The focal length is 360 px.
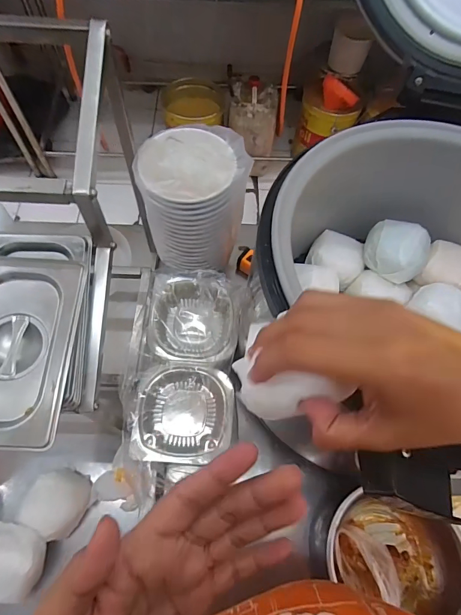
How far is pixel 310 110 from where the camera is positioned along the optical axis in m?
1.758

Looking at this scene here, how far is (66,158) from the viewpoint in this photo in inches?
77.27

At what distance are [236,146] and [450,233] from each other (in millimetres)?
326

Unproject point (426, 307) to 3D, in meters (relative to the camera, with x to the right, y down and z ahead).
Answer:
(0.235, 0.000, 0.434)

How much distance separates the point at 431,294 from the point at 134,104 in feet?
7.398

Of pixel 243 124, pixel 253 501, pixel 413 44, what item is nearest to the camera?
pixel 253 501

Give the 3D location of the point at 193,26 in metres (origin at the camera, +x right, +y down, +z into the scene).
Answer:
(-0.190, -1.447, 1.858)

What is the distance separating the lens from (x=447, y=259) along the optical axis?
49.1 centimetres

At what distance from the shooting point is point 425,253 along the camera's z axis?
48.2 cm

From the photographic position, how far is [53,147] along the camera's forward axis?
74.84 inches

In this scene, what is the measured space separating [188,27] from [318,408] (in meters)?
2.240

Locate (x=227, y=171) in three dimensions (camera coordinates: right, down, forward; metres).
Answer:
(-0.004, -0.180, 0.479)

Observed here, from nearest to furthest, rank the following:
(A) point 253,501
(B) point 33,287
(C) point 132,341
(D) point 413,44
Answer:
(A) point 253,501 < (B) point 33,287 < (D) point 413,44 < (C) point 132,341

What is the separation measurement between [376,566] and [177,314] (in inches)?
16.58

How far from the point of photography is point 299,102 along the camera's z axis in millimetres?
1755

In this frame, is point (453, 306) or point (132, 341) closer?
point (453, 306)

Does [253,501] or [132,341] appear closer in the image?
[253,501]

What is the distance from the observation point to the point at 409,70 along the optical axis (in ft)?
1.345

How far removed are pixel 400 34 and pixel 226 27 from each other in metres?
1.858

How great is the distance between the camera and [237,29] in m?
1.860

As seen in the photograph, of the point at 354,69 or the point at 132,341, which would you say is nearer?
the point at 132,341

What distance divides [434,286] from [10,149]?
204.5 cm

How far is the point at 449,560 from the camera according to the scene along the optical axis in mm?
466
